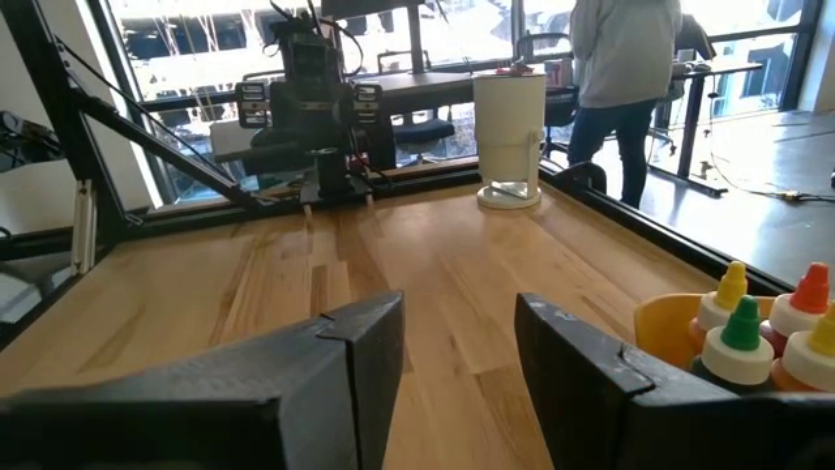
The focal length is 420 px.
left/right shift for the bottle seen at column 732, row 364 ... 12.7 centimeters to the right
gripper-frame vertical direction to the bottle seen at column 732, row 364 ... down
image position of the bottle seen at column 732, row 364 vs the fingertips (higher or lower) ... lower
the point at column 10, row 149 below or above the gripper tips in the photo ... above
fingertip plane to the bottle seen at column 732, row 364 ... 6.1 centimeters
